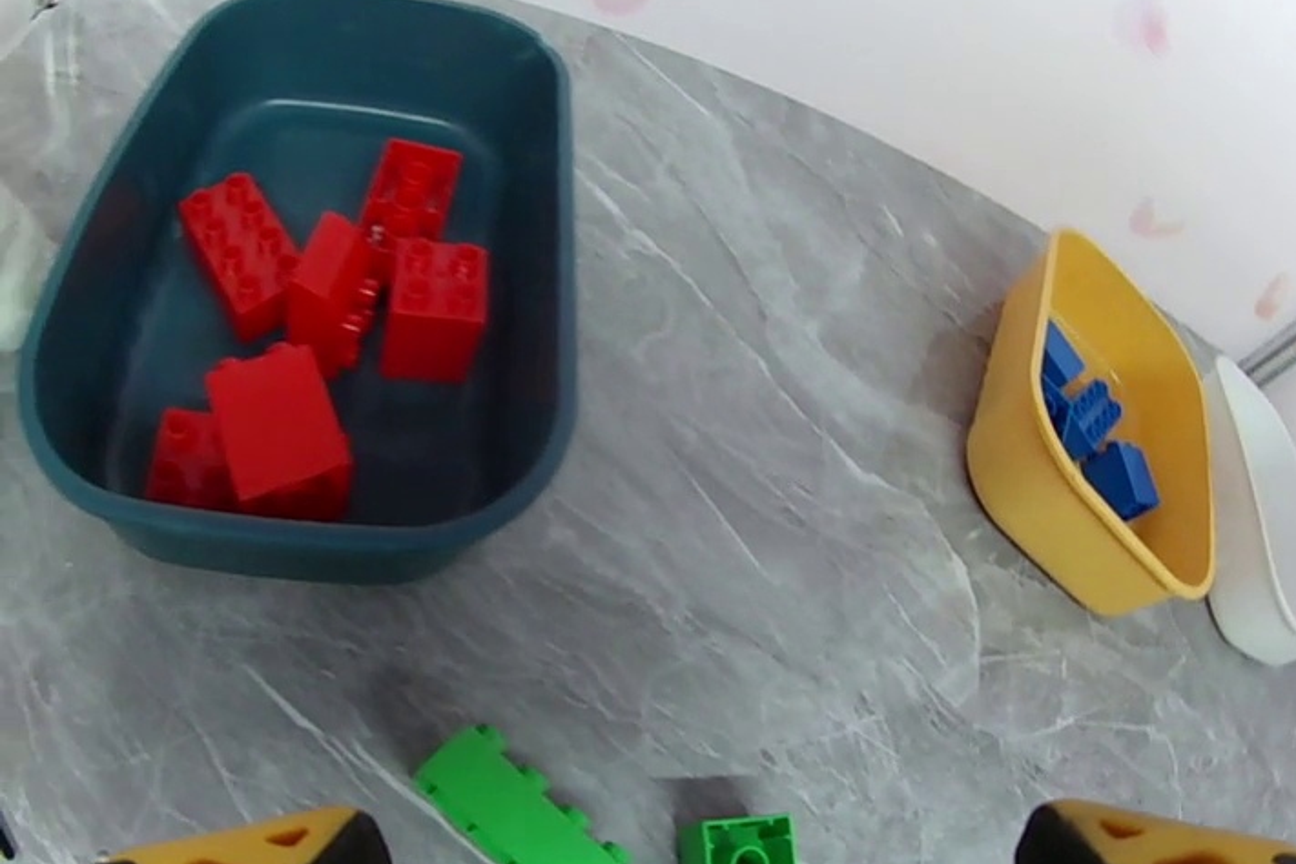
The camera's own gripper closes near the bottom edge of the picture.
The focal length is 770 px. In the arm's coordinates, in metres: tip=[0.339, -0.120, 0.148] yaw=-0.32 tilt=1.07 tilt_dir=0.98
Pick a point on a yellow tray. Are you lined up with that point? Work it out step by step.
Yellow tray: at (1116, 567)
Spot straight below the gripper: (522, 859)
Error right in the image ≈ 0.267 m
Error up in the image ≈ 0.126 m
Image right, in the arm's axes = (cos(yaw), sin(yaw)) = (cos(-0.32), sin(-0.32)) = (0.949, -0.315)
Image up, in the arm's axes = (-sin(yaw), cos(yaw)) = (0.315, 0.949)
Move = error right · image right + error up · image up = 0.267 · (0.949, -0.315) + 0.126 · (0.315, 0.949) = (0.293, 0.035) m
Target = tip + move = (0.339, -0.120) + (0.293, 0.035) = (0.632, -0.085) m
Length of the move = √(0.293² + 0.035²) = 0.295 m
Lined up (within 0.02 m)? 0.295 ≥ 0.02, so no
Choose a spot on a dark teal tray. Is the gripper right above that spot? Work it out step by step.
Dark teal tray: at (285, 90)
Spot straight below the gripper: (522, 859)
Error right in the image ≈ -0.154 m
Error up in the image ≈ 0.282 m
Image right, in the arm's axes = (cos(yaw), sin(yaw)) = (cos(-0.32), sin(-0.32)) = (0.949, -0.315)
Image up, in the arm's axes = (-sin(yaw), cos(yaw)) = (0.315, 0.949)
Move = error right · image right + error up · image up = -0.154 · (0.949, -0.315) + 0.282 · (0.315, 0.949) = (-0.057, 0.316) m
Target = tip + move = (0.339, -0.120) + (-0.057, 0.316) = (0.282, 0.196) m
Length of the move = √((-0.057)² + 0.316²) = 0.321 m
Lined up (within 0.02 m)? 0.321 ≥ 0.02, so no
